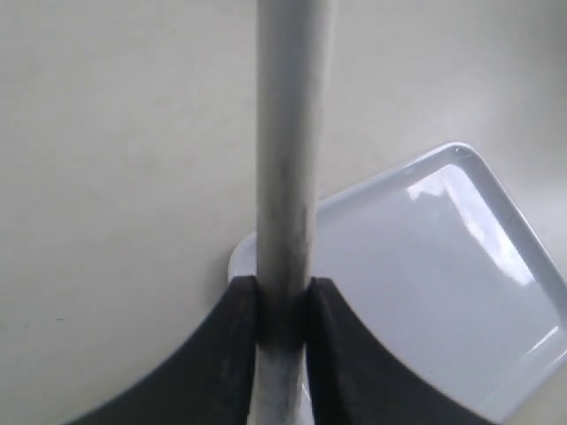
<question>What's the range from the camera to the spot at (525, 213)?</question>
<answer>40.0 centimeters</answer>
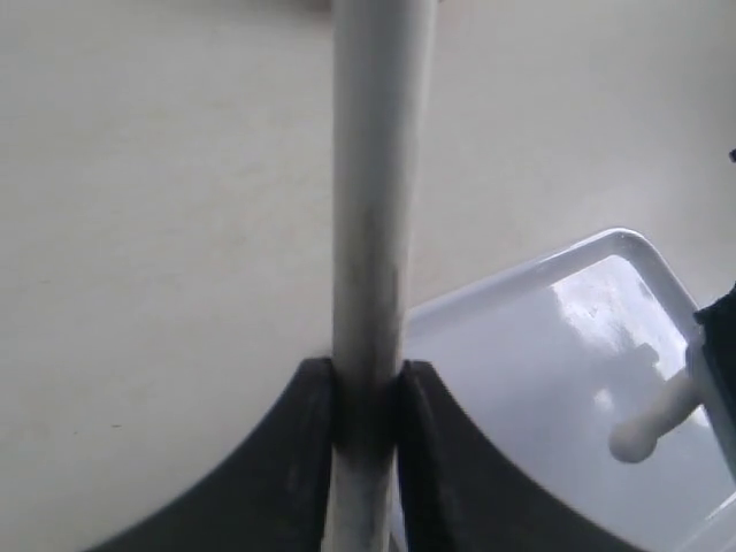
<question>What's the range from the camera to the spot at (56, 512)?</question>
<answer>25.0 centimeters</answer>
